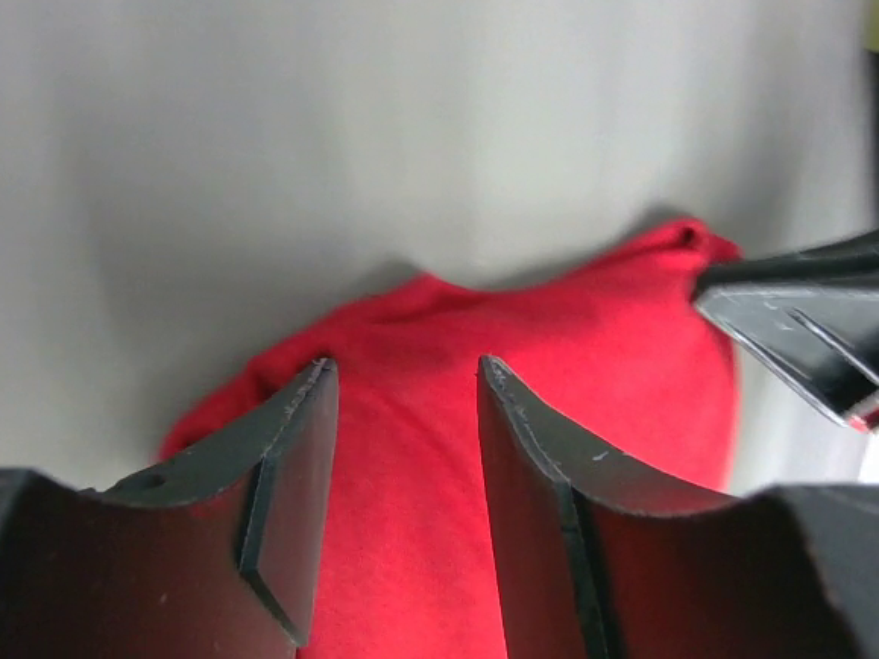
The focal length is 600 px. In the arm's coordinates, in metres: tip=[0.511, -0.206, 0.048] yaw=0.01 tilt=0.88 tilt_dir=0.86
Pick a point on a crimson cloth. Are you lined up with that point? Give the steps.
Crimson cloth: pixel (608, 339)
Where the gripper would land, going straight down: (369, 355)
Gap right in the image ≈ 0.096 m
Gap up in the image ≈ -0.013 m (measured in the arm's xy plane; from this camera angle, the point appears above the landing spot)
Image right, in the arm's axes = (cos(yaw), sin(yaw)) = (cos(0.01), sin(0.01)) = (1.000, 0.010)
Image up, in the arm's axes = (-sin(yaw), cos(yaw)) = (-0.010, 1.000)
Move = gap right × image right + gap up × image up = 0.096 × (1.000, 0.010) + (-0.013) × (-0.010, 1.000) = (0.096, -0.012) m
Goal = tip + move = (0.511, -0.206) + (0.096, -0.012) = (0.607, -0.218) m
Length of the move = √(0.096² + (-0.012)²) = 0.097 m
Lined up (within 0.02 m)? 0.097 ≥ 0.02, so no
